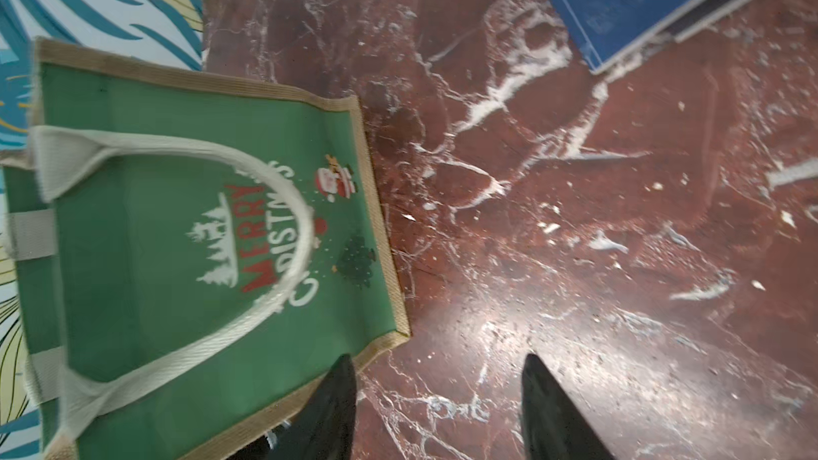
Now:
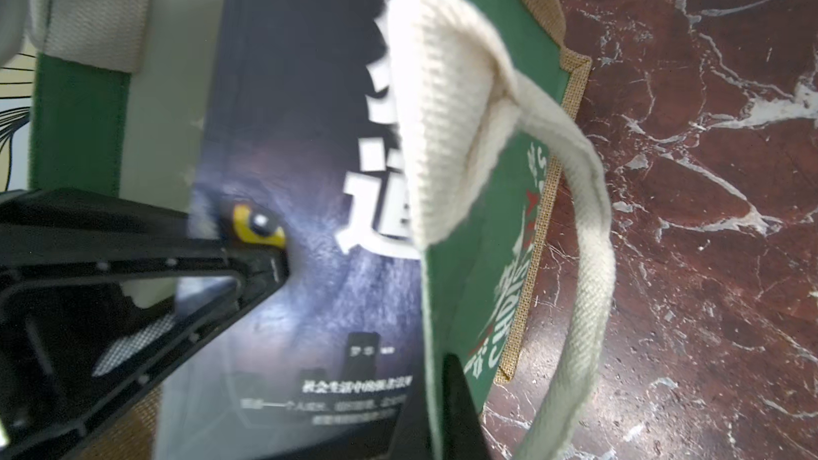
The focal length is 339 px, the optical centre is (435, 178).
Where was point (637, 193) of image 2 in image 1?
[433, 193]
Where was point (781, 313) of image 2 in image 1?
[529, 246]
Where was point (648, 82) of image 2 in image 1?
[417, 115]
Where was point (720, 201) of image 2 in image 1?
[475, 181]
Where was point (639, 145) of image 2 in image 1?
[425, 160]
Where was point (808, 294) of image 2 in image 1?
[537, 226]
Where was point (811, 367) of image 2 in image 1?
[555, 278]
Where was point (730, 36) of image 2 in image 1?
[447, 70]
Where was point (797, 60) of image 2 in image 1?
[483, 72]
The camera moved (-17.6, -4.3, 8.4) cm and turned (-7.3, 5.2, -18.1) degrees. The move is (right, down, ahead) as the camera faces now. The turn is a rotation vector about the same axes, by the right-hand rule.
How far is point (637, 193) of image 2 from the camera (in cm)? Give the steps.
Match in image 1: (433, 193)
Lens distortion: small
Without the rotation = (433, 193) rotated by (7.3, -5.2, 18.1) degrees = (405, 144)
Disparity in x = 405 - 637 = -232 px
Pixels from centre = 405 - 435 = -30 px
Depth = (focal length * move right - pixels from centre * move ahead) / disparity = (339 * (-17.6) - (-30) * 8.4) / (-232) = (-5966.4 - (-252)) / (-232) = -5714.4 / (-232) = 24.6 cm
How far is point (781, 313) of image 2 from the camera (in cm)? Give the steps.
Match in image 1: (529, 246)
Lens distortion: small, but non-square pixels can throw off triangulation
Depth: about 20.9 cm
